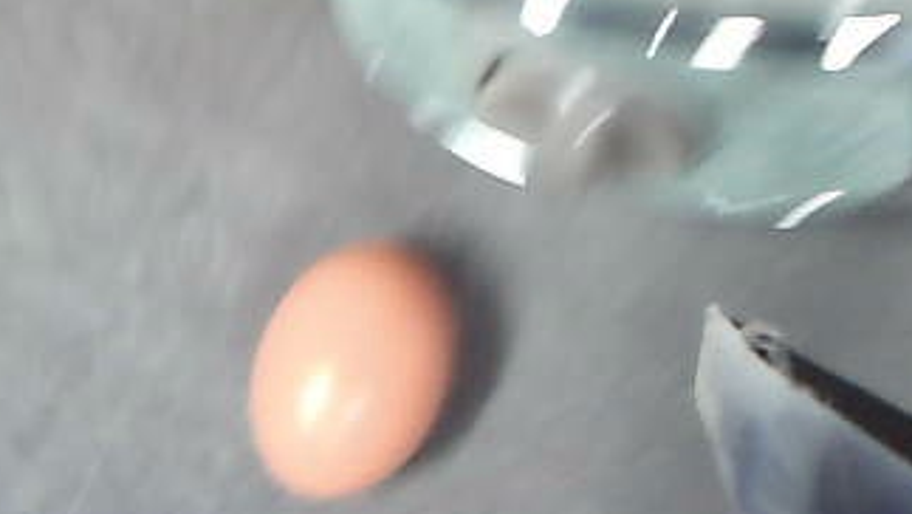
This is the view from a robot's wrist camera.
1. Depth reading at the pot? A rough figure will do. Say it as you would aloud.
Twenty-two centimetres.
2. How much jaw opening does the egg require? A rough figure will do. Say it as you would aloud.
Five centimetres.
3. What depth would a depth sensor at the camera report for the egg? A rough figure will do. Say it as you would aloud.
Twenty-seven centimetres.
